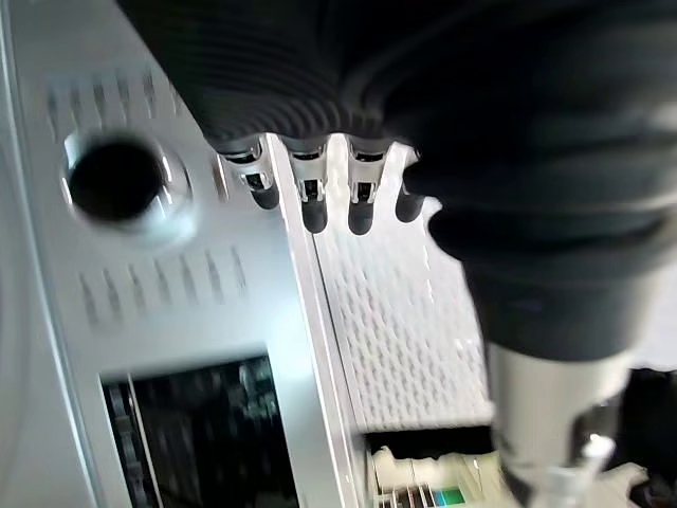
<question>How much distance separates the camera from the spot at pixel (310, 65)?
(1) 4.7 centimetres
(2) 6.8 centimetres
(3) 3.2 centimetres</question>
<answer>2</answer>
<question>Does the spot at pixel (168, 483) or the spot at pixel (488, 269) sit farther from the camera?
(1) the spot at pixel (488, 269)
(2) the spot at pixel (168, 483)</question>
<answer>2</answer>
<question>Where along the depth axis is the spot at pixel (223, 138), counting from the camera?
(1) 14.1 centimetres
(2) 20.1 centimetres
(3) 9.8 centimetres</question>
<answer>3</answer>
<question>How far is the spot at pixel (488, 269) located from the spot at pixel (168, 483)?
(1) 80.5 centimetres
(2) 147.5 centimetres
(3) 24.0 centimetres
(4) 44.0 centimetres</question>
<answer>3</answer>
